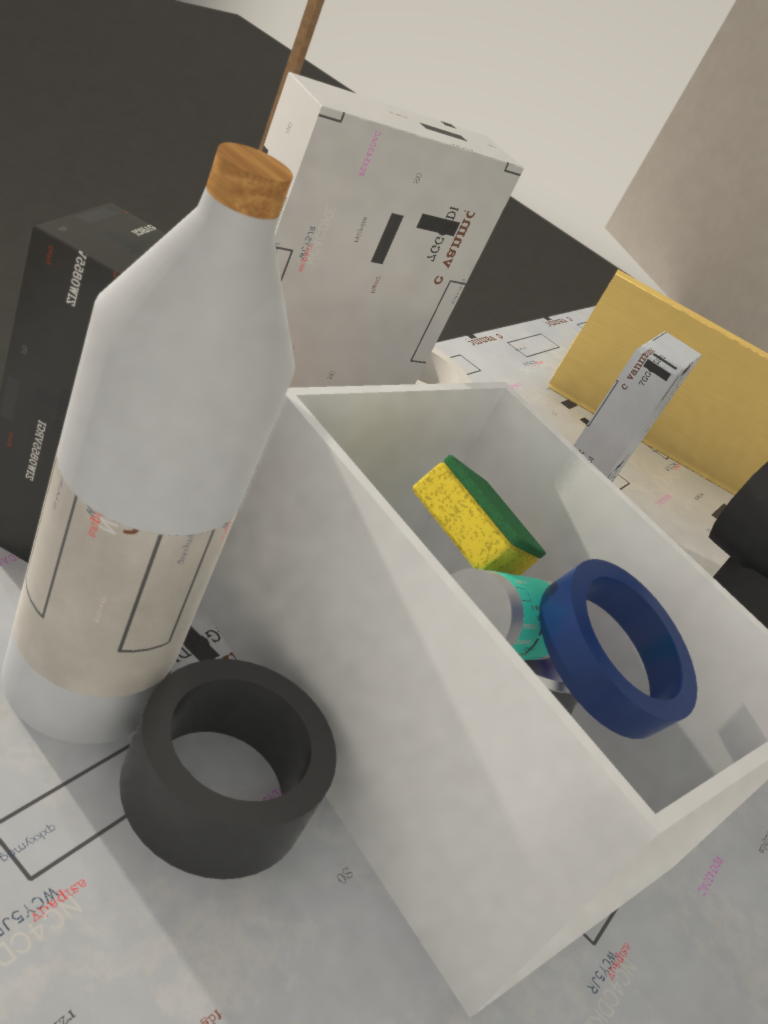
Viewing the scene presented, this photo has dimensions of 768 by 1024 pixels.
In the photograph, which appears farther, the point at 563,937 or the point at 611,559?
the point at 611,559

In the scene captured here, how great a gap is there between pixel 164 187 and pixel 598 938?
326.5cm

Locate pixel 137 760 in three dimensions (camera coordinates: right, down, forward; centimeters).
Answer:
(-12.3, 12.4, 45.1)

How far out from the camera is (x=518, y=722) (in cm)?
41.1

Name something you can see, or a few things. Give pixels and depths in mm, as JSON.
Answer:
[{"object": "laptop", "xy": [706, 404], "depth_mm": 1014}]

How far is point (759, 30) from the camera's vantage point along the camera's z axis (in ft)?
15.543

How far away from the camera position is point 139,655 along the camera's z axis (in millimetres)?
454

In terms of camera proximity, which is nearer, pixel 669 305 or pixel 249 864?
pixel 249 864

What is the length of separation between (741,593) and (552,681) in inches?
8.10

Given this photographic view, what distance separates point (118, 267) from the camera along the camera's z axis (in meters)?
0.456

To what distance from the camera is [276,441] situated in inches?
20.47

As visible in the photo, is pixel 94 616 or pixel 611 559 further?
pixel 611 559

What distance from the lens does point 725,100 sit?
16.014 ft

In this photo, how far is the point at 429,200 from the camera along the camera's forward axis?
673 mm

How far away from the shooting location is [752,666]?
20.87 inches

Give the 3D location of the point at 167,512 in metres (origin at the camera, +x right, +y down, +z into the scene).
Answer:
(-0.094, 0.000, 0.395)

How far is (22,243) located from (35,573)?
2.439 m

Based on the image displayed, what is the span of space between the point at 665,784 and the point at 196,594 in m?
0.331
